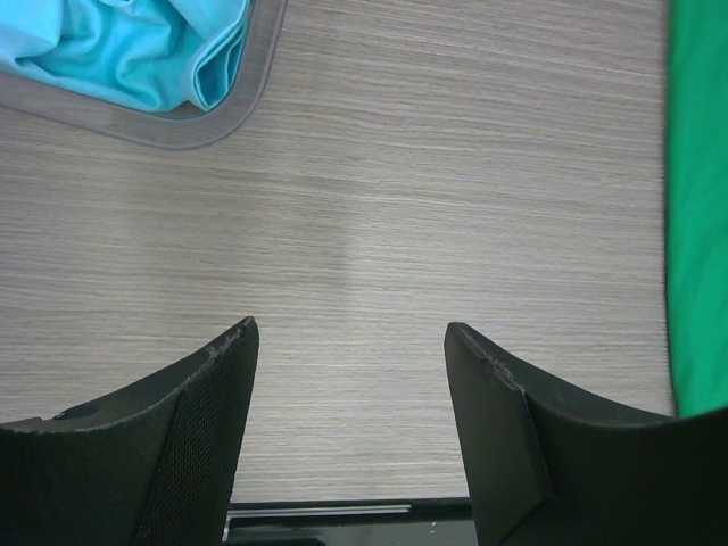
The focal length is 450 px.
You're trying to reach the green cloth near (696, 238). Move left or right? Right.
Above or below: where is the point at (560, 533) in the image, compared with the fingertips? Below.
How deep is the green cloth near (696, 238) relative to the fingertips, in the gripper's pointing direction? 0.160 metres.
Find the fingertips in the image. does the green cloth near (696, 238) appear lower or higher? Higher.
